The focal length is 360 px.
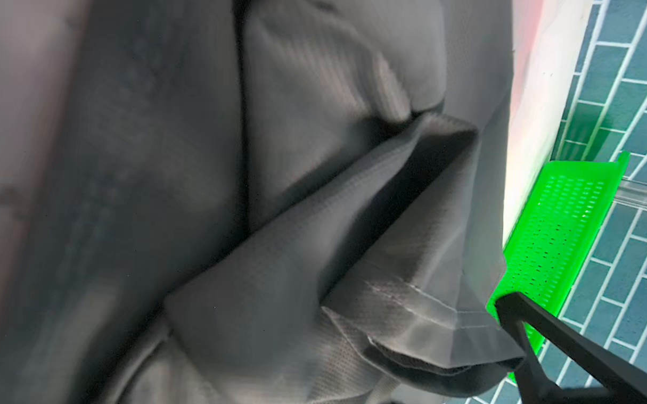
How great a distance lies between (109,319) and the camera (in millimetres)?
59

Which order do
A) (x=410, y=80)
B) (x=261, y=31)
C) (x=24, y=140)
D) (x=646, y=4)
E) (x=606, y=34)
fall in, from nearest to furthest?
(x=24, y=140), (x=261, y=31), (x=410, y=80), (x=646, y=4), (x=606, y=34)

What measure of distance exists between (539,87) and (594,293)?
577mm

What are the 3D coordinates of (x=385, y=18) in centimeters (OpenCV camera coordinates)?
(1.1, -3.0, 7.2)

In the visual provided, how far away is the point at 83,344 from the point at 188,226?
0.026 m

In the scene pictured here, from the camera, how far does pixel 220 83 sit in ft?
0.214

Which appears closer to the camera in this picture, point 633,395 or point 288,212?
point 288,212

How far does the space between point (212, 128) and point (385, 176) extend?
1.71 inches

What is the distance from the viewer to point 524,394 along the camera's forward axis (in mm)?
181

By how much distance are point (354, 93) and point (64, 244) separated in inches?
2.37

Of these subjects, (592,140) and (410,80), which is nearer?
(410,80)

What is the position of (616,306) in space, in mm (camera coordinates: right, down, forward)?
(560, 194, 722)

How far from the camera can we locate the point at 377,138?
0.301 feet

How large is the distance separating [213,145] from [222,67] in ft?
0.042

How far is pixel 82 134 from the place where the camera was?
0.160 feet

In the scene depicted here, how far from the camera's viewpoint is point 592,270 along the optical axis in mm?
754

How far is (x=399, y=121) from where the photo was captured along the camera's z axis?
92 mm

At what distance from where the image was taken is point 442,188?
0.095 meters

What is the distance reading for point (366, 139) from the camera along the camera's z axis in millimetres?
89

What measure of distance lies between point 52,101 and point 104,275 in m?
0.026

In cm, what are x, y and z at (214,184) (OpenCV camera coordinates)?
(-2.2, -0.3, 7.1)

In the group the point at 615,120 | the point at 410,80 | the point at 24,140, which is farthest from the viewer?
the point at 615,120

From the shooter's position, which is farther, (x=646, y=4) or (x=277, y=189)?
(x=646, y=4)
